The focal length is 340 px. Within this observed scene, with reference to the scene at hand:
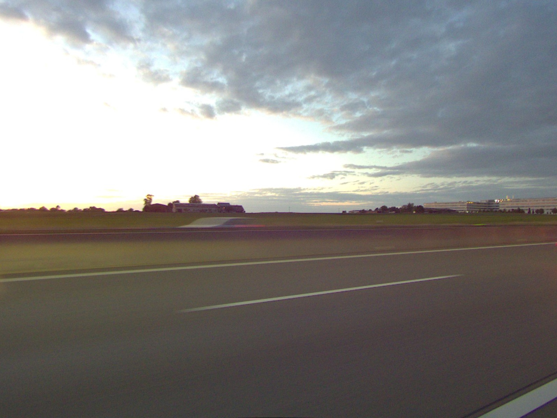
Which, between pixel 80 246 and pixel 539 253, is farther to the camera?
pixel 539 253

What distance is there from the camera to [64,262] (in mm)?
7922

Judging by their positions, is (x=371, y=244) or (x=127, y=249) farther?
(x=371, y=244)

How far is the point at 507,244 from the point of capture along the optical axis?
55.1 feet

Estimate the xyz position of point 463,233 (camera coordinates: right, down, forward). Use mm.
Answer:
(8714, 1102, 16194)

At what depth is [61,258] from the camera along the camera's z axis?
25.9 ft

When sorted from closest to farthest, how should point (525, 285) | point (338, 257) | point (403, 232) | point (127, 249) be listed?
point (525, 285) < point (127, 249) < point (338, 257) < point (403, 232)

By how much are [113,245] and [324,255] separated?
6402 millimetres

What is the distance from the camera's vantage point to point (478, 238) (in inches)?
658

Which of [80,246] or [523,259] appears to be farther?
[523,259]

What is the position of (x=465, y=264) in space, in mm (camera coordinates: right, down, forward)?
(5518, 1571, 10114)

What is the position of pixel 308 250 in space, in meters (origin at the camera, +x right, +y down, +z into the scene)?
(1.00, 1.33, 11.41)

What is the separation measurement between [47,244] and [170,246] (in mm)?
2766

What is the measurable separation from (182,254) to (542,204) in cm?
1037

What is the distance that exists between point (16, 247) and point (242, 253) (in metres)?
5.43

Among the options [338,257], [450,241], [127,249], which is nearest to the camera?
[127,249]

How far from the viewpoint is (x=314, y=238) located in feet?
38.4

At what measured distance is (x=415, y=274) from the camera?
8314 mm

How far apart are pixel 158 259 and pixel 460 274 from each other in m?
7.64

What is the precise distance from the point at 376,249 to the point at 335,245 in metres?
1.87

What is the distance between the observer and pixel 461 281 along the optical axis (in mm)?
7479

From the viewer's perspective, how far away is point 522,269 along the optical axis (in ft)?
31.1

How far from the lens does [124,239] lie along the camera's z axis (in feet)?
28.5
